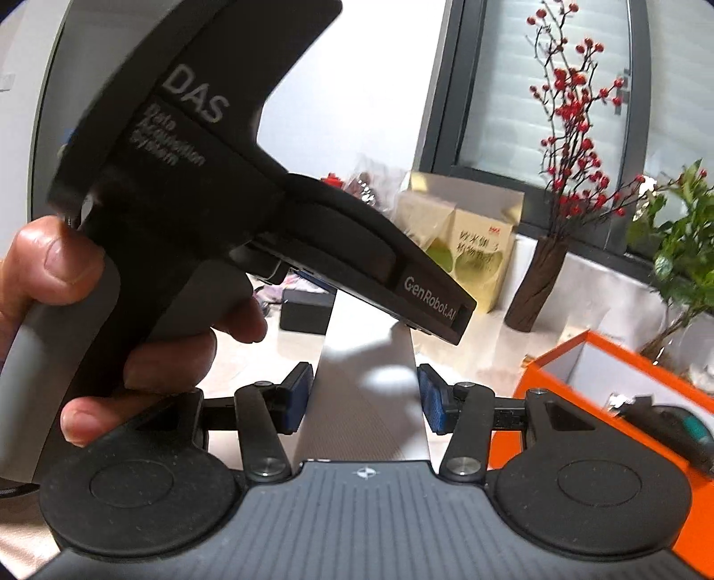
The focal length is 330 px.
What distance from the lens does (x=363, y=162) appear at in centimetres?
55.1

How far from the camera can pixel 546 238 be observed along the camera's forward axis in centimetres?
47.2

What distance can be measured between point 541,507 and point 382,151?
77.7cm

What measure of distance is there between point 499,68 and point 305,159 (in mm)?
583

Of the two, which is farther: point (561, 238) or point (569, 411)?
point (561, 238)

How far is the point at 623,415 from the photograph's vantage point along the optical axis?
0.652 feet

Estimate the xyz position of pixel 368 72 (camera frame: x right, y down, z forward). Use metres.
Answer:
(0.011, -0.544, 0.713)

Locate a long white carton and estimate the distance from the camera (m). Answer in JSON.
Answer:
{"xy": [366, 402], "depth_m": 0.106}

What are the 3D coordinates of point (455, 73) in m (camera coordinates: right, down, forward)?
(0.206, -0.488, 0.624)

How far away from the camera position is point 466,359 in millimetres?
399

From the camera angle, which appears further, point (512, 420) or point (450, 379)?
point (450, 379)

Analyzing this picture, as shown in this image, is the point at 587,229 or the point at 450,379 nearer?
the point at 450,379

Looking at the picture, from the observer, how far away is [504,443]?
21.9 centimetres

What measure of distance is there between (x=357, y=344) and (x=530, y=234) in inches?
22.82

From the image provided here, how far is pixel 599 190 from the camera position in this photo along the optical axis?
37.9cm

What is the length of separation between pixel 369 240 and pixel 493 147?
30.33 inches

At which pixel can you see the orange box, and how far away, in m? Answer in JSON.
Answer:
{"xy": [558, 350], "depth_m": 0.245}

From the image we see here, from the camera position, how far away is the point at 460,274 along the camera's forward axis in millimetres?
598

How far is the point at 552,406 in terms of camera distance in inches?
3.09
